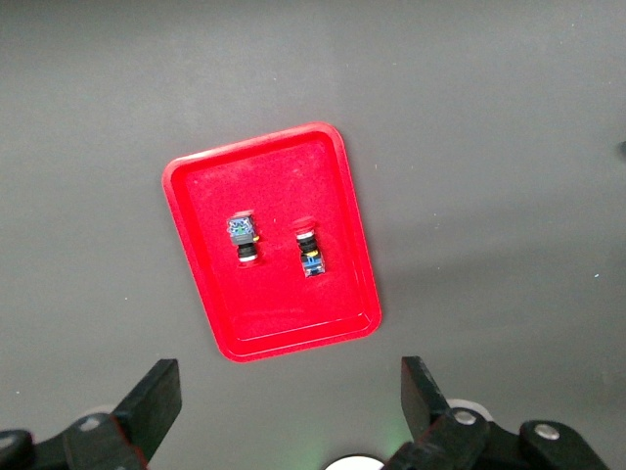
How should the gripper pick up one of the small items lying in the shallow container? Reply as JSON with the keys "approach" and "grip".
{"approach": "Come straight down over one item, keeping clear of its neighbour and the raised rim", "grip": "Close the jaws gently on its sides and lift straight up"}
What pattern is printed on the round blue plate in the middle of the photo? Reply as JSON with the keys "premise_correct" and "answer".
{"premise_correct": false, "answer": "There is no round blue plate in the middle; the object there is a plain red rectangular tray with rounded corners."}
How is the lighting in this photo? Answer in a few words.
Fairly even, with soft shadows.
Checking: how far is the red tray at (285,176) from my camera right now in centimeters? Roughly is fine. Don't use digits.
fifty-six centimetres
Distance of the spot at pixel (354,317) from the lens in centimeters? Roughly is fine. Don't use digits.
sixty-two centimetres
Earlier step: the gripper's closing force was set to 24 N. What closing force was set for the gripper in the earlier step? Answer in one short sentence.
The closing force was set to 24 N.
